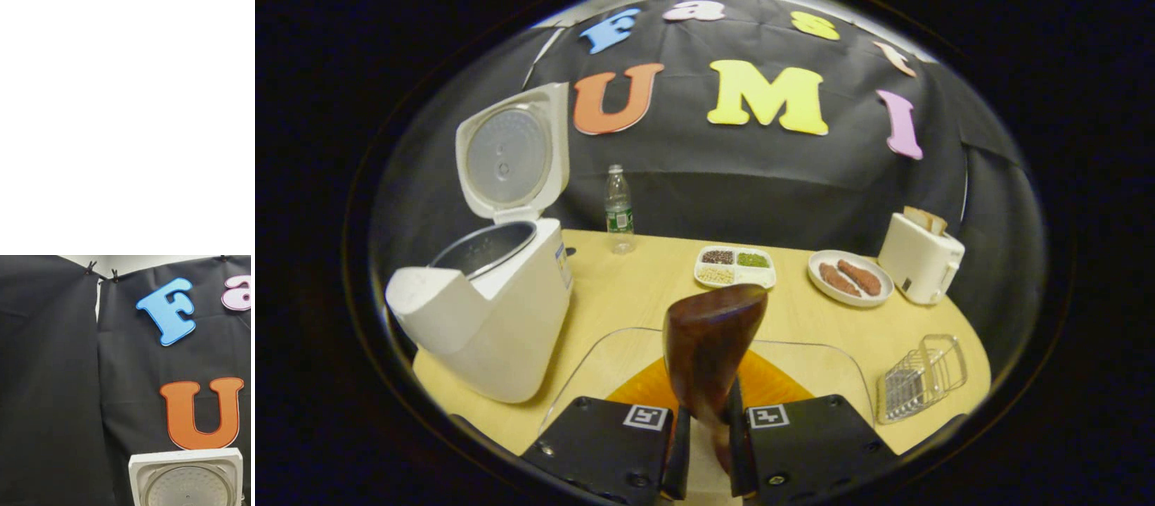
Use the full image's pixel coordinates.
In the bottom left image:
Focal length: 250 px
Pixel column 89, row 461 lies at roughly 33.6 inches from the camera.
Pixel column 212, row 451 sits 16.3 inches from the camera.
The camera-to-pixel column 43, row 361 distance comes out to 32.0 inches.
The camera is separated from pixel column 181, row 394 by 33.7 inches.
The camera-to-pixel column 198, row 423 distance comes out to 31.7 inches.
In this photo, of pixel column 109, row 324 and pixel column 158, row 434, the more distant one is pixel column 109, row 324.
